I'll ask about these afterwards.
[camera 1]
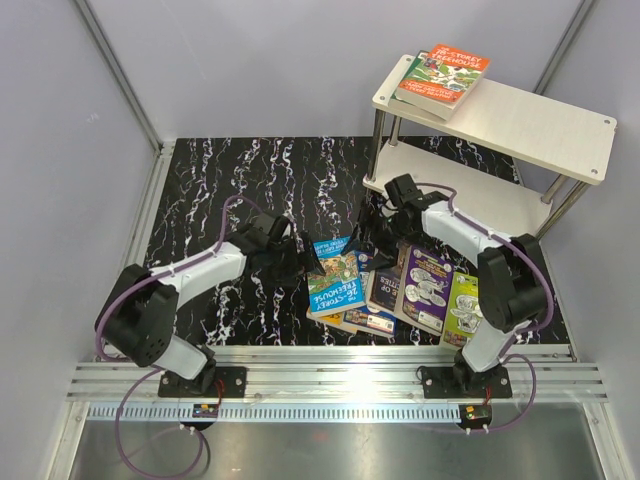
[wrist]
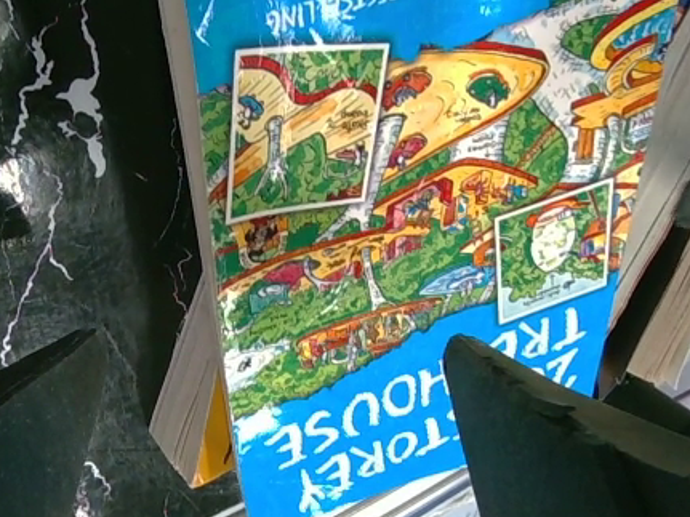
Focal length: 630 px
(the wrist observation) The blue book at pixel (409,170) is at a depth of 16cm.
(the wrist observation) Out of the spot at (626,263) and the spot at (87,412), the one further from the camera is the spot at (626,263).
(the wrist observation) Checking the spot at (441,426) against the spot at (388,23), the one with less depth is the spot at (388,23).
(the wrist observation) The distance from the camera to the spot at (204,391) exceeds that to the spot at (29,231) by 4cm.
